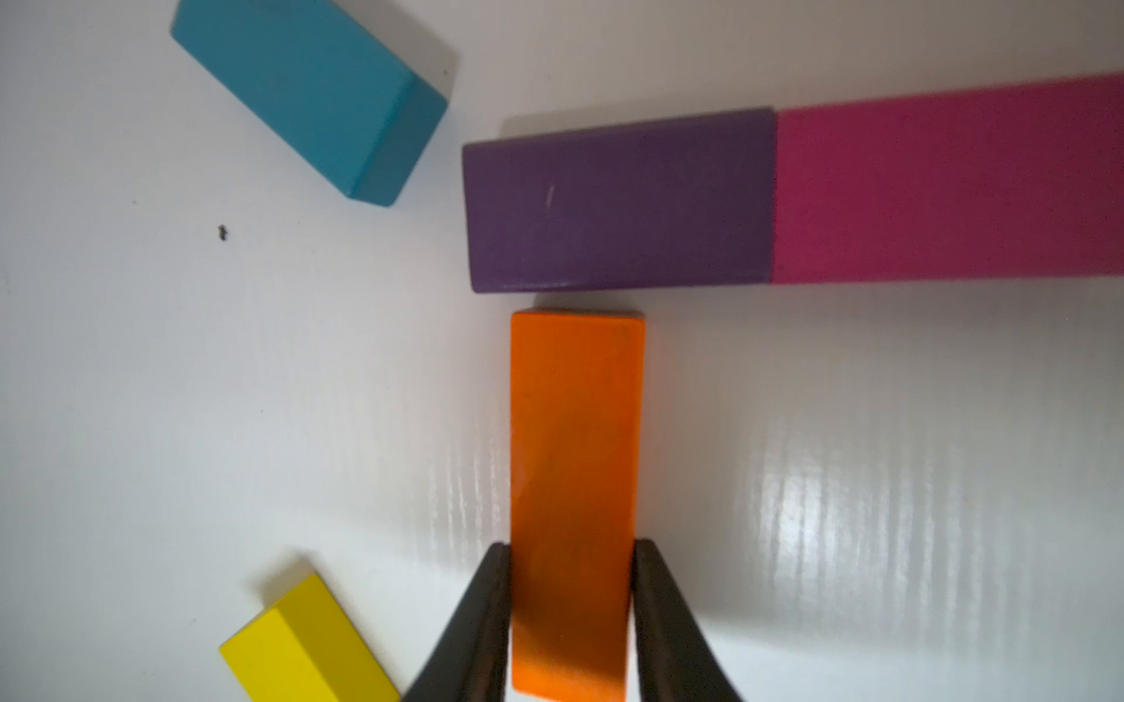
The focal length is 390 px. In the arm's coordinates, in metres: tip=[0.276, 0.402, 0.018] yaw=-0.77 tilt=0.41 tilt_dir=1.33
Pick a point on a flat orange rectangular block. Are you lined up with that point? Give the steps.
Flat orange rectangular block: pixel (575, 424)
Where the gripper would land: (565, 572)
Gap right in the picture: about 0.004 m
Gap up in the picture: about 0.037 m
Picture right, in the arm's axes = (cos(yaw), sin(yaw)) = (cos(-0.77), sin(-0.77)) = (0.718, -0.696)
Picture up, in the arm's axes = (-sin(yaw), cos(yaw)) = (0.696, 0.718)
Move = gap right * picture right + gap up * picture up = 0.004 * (0.718, -0.696) + 0.037 * (0.696, 0.718) = (0.029, 0.024) m
New position = tip + move = (0.276, 0.402) + (0.029, 0.024) = (0.305, 0.426) m
Distance to move = sqrt(0.029^2 + 0.024^2) = 0.038 m
Lined up (within 0.02 m)? 0.038 >= 0.02, so no
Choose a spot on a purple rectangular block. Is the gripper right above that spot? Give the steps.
Purple rectangular block: pixel (616, 200)
Where the gripper would land: (565, 572)
Gap right in the picture: about 0.011 m
Gap up in the picture: about 0.079 m
Picture right, in the arm's axes = (cos(yaw), sin(yaw)) = (cos(-0.77), sin(-0.77)) = (0.718, -0.696)
Picture up, in the arm's axes = (-sin(yaw), cos(yaw)) = (0.696, 0.718)
Move = gap right * picture right + gap up * picture up = 0.011 * (0.718, -0.696) + 0.079 * (0.696, 0.718) = (0.063, 0.049) m
New position = tip + move = (0.276, 0.402) + (0.063, 0.049) = (0.339, 0.451) m
Distance to move = sqrt(0.063^2 + 0.049^2) = 0.080 m
Lined up (within 0.02 m)? 0.080 >= 0.02, so no
